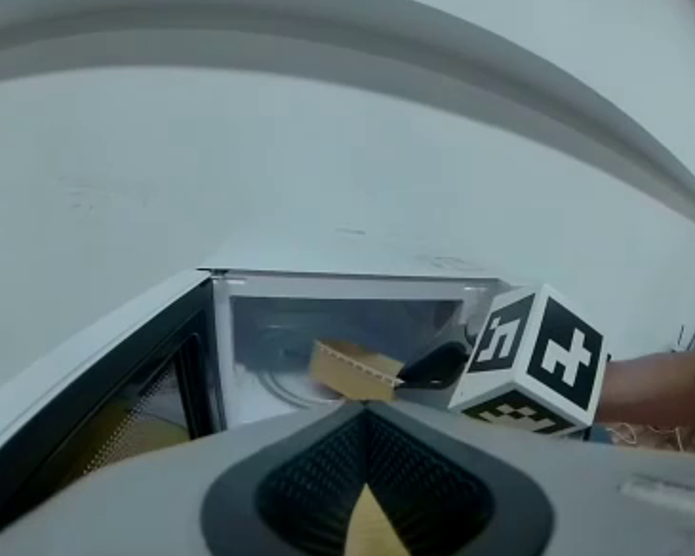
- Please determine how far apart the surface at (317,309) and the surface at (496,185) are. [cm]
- about 60.5 cm
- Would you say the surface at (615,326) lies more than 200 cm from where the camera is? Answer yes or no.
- no
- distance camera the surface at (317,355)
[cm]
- about 37.5 cm
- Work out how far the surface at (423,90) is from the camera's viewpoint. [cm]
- about 63.2 cm
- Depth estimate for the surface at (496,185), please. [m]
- about 0.740 m
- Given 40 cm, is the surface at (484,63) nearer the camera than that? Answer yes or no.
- no
